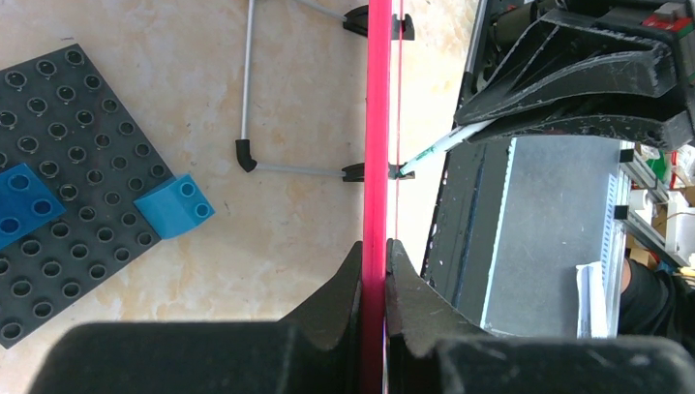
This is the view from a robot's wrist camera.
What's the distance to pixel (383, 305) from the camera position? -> Somewhere near 0.088 meters.
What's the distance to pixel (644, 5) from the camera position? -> Somewhere near 0.181 meters.
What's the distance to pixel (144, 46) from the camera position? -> Somewhere near 0.295 meters.
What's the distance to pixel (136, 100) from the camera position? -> Somewhere near 0.291 meters.
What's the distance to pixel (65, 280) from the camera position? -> Somewhere near 0.256 meters.
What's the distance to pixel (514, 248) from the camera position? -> Somewhere near 0.571 meters.
